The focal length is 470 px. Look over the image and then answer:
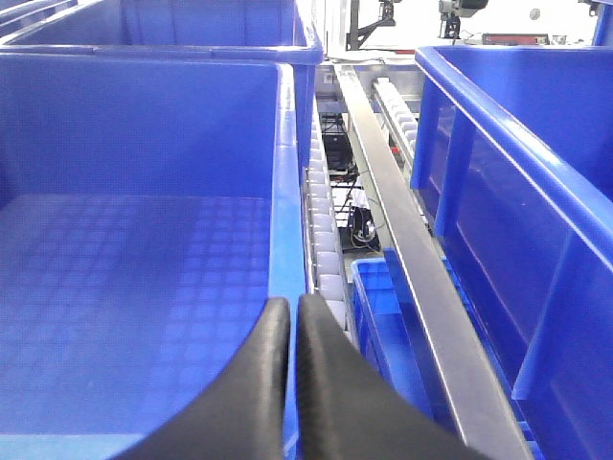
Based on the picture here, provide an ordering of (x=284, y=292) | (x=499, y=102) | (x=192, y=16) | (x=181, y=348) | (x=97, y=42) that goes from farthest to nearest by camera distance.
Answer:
(x=192, y=16) > (x=97, y=42) > (x=499, y=102) > (x=181, y=348) > (x=284, y=292)

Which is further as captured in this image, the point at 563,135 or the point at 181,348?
the point at 563,135

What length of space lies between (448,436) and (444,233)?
447mm

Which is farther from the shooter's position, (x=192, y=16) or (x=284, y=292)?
(x=192, y=16)

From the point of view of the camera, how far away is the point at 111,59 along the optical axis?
0.476 meters

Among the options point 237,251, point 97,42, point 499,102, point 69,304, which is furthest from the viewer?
point 97,42

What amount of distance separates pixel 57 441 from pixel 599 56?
0.593 m

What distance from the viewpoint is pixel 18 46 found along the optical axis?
1.611 feet

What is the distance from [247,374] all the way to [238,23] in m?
0.948

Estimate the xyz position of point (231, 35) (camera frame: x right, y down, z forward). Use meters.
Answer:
(-0.127, -0.346, 0.944)

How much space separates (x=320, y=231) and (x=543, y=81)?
0.295m

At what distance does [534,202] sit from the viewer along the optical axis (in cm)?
31.5

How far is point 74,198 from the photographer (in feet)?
1.804

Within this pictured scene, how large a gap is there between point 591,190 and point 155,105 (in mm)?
406

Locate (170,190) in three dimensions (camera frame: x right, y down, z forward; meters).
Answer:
(-0.146, -0.023, 0.554)

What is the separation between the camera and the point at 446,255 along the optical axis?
1.584ft

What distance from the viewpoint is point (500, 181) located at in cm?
36.7

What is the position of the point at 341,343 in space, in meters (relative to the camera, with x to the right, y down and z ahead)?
(0.009, 0.026, 0.092)

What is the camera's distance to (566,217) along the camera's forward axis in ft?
0.790

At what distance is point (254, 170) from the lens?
54.5cm

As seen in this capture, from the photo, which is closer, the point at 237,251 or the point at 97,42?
the point at 237,251

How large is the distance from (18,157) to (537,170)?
20.22 inches

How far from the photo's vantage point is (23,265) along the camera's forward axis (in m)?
0.453
